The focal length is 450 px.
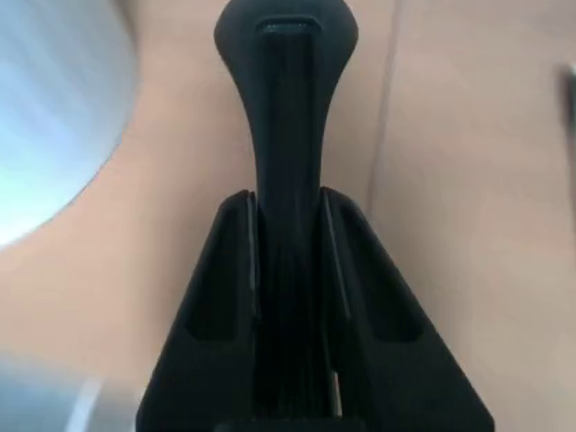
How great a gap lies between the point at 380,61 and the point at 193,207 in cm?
13.9

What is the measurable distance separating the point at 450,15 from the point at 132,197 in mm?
220

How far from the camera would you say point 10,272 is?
0.206 meters

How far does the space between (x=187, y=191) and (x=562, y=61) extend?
0.223 meters

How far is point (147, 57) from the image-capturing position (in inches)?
10.50

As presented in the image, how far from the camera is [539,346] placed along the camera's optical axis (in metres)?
0.196

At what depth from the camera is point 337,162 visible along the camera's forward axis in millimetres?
237

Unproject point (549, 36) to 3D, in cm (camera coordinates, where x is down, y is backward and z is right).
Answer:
(-10.5, -27.6, 15.2)

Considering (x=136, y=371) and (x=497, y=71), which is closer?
(x=136, y=371)

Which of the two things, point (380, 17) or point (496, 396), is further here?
point (380, 17)

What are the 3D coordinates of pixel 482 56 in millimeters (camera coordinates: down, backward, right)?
(-92, -270, 112)

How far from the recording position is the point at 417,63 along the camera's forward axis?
0.268m

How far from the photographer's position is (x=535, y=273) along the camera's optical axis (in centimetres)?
21.1

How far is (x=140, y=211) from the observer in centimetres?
22.3

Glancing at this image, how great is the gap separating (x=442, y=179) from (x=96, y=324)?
0.179 metres

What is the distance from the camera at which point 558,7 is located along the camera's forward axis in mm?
287
